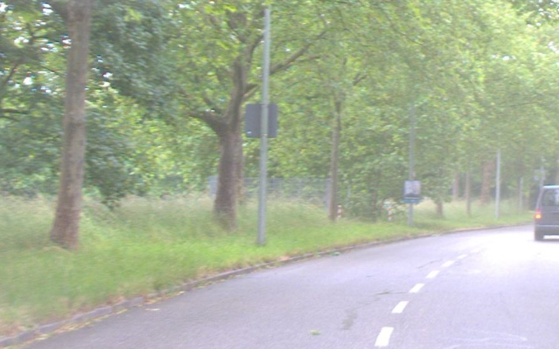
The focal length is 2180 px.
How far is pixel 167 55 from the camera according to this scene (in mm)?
51831

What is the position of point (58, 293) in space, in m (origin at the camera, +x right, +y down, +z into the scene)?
(-2.35, 1.26, 23.15)

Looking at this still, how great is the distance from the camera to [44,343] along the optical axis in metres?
19.9

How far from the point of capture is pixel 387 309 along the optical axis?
2547 centimetres

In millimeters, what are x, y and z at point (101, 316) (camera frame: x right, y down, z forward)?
(-1954, 1553, 23960)

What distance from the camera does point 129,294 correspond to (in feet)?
88.9

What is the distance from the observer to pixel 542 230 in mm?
69410

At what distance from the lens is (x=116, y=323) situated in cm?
2297

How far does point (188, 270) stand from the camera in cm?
3251

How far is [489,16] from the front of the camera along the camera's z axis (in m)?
71.1

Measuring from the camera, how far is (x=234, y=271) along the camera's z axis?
3646cm

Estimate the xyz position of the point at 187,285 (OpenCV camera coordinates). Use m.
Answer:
(-1.32, 1.58, 31.28)
